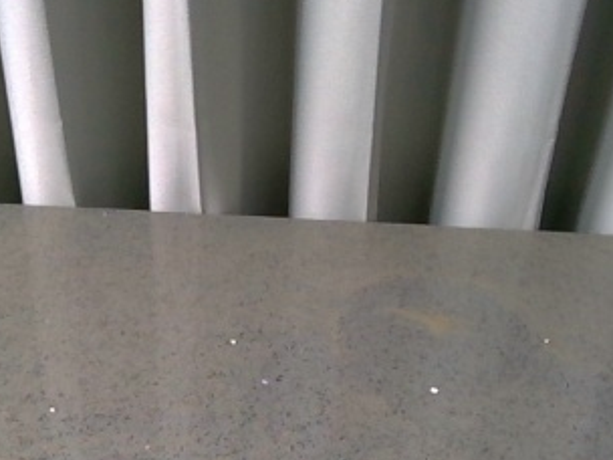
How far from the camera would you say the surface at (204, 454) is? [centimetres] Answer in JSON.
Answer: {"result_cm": 45}
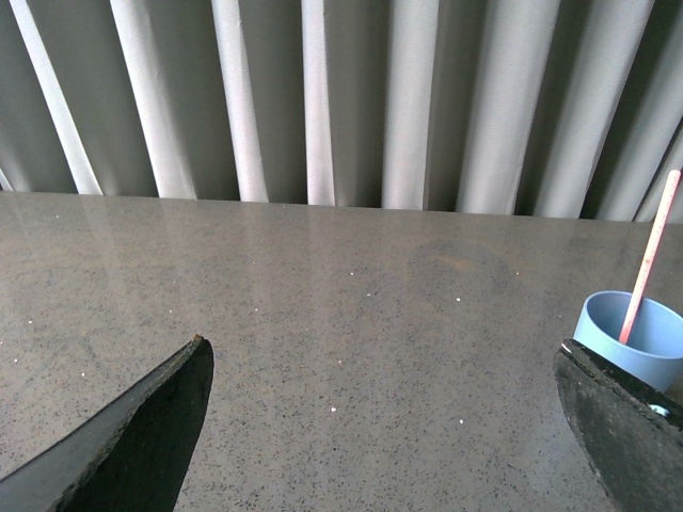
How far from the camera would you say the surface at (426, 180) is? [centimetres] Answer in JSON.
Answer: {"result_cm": 70}
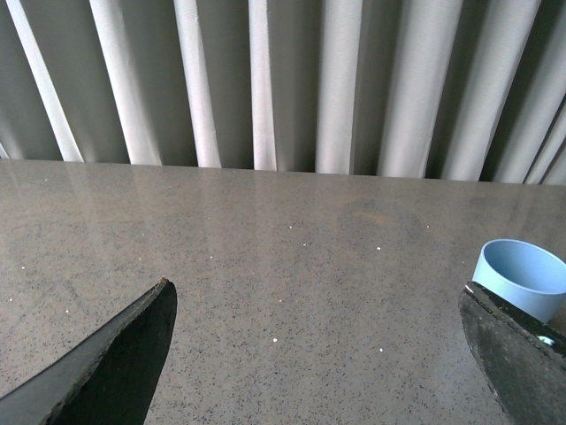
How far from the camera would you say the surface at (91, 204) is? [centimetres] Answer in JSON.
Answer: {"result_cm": 62}
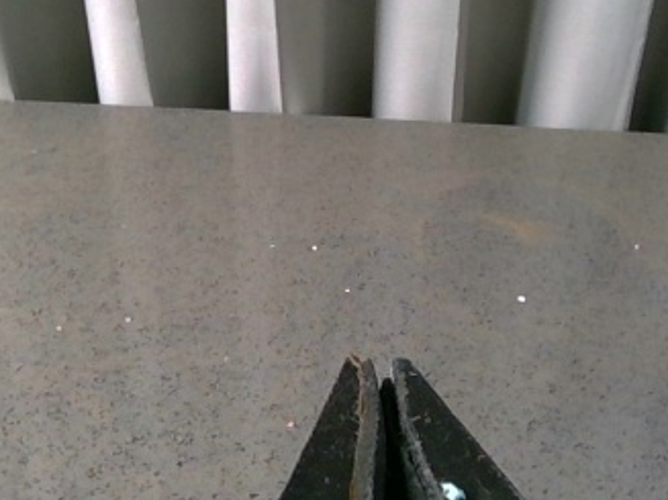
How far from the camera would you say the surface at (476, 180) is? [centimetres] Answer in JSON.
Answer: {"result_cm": 65}
